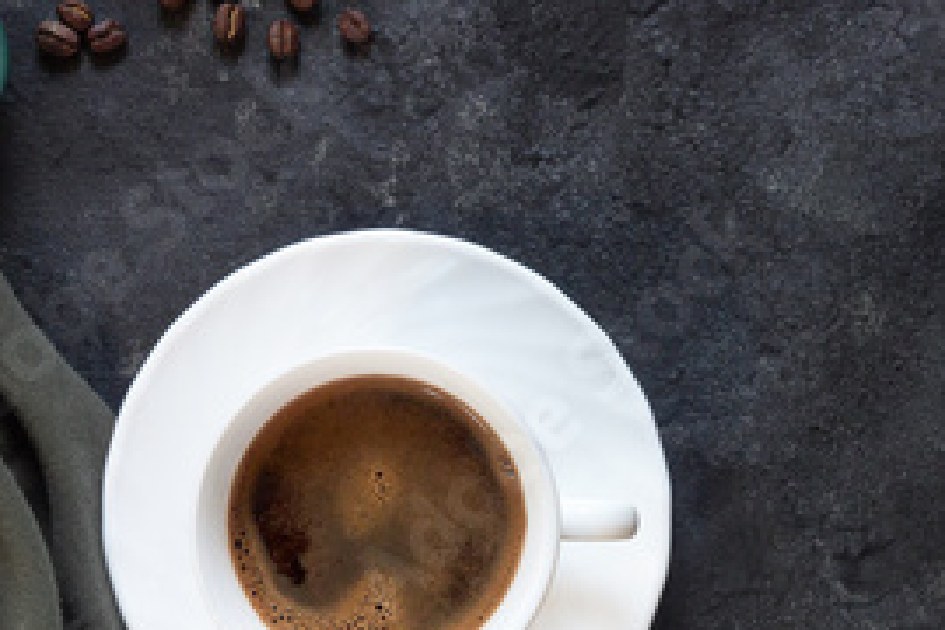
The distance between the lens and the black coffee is 26.3 in.
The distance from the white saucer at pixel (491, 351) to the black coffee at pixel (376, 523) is 2.1 in.
